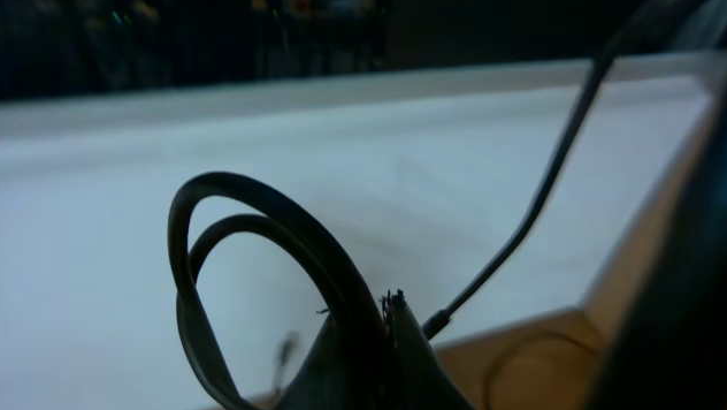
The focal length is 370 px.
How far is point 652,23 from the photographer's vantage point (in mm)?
383

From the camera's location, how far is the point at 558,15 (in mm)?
346

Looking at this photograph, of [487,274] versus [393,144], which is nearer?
[393,144]

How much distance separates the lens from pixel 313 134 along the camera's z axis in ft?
0.952

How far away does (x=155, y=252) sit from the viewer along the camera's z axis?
302mm

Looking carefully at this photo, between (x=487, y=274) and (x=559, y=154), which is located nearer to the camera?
(x=559, y=154)

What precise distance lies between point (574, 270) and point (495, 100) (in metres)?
0.361

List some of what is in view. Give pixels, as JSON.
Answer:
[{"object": "black cable", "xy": [242, 222]}]

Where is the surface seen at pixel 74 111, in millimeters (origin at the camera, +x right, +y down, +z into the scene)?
(-189, -61, 240)

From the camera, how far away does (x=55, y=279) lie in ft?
0.929

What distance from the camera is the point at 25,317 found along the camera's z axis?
293 millimetres

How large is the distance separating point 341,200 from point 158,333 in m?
0.218

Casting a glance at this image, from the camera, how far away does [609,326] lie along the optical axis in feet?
1.829

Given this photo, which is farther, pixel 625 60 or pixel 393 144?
pixel 625 60

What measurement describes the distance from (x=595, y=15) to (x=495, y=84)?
0.441 feet

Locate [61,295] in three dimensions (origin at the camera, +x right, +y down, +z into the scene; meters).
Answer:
(-0.241, 0.072, 0.293)

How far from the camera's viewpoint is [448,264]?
45.1 centimetres

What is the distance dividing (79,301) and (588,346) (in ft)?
2.085
